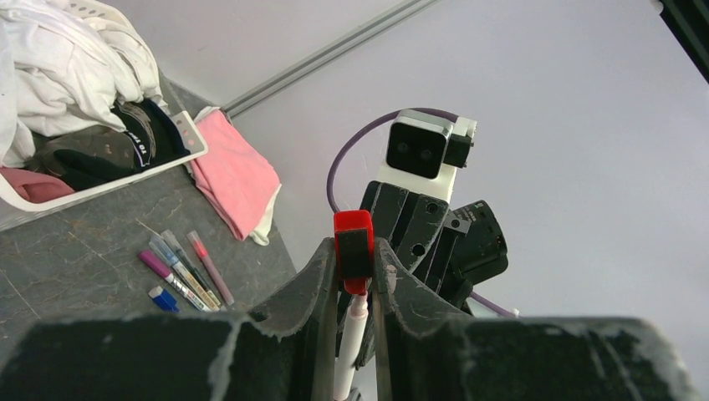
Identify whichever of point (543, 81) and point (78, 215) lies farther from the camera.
Point (543, 81) is the more distant one.

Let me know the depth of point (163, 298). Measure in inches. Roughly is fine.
Somewhere near 16 inches.

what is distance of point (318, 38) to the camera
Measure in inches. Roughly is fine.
Roughly 32 inches from the viewpoint.

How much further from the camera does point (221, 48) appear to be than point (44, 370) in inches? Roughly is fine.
It's 26 inches farther away.

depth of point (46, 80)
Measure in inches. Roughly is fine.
Approximately 11 inches.

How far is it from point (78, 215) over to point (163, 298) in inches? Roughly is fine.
I'd say 5 inches.

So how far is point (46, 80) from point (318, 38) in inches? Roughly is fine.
About 24 inches.

